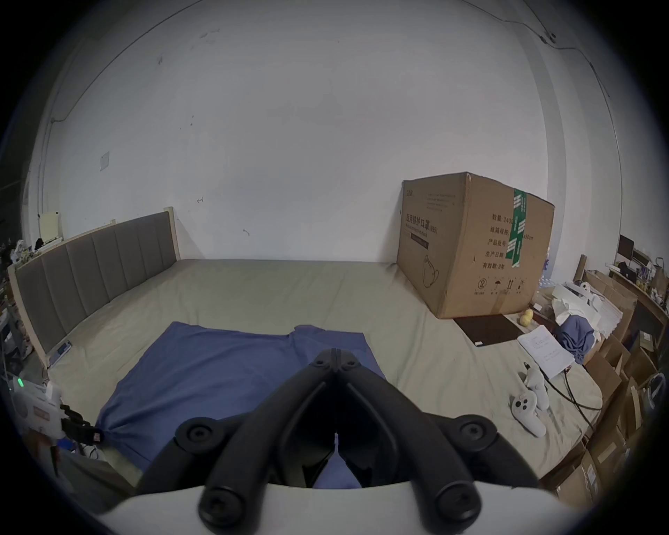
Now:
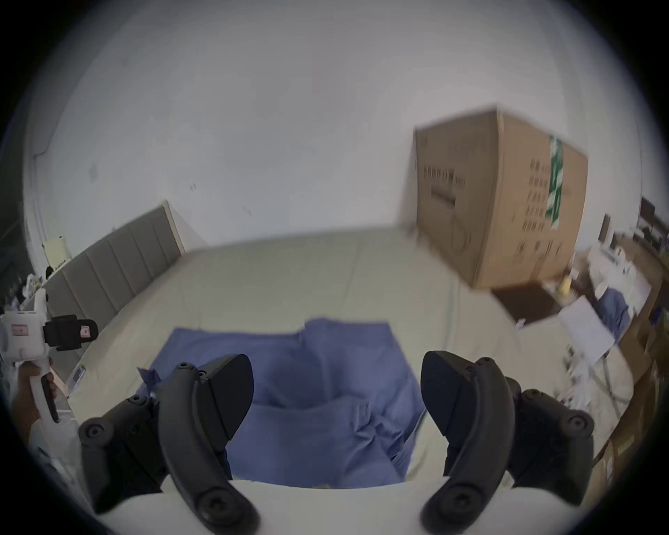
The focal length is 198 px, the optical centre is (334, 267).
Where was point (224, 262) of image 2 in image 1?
[221, 274]
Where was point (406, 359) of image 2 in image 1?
[376, 361]
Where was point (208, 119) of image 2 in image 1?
[226, 140]
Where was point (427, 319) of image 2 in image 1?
[395, 336]
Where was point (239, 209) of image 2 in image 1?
[239, 229]
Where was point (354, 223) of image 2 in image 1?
[341, 257]
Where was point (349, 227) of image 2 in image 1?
[336, 260]
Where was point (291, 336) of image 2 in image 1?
[281, 337]
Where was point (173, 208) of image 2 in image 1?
[176, 216]
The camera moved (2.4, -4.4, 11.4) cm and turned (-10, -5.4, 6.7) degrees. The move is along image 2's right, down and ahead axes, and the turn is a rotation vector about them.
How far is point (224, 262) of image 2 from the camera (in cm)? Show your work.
Same point in image 1: (221, 274)
Lens distortion: too large to triangulate
Depth ≈ 85.4 cm
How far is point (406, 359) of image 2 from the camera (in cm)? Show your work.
Same point in image 1: (376, 361)
Lens distortion: too large to triangulate
Depth ≈ 35.3 cm
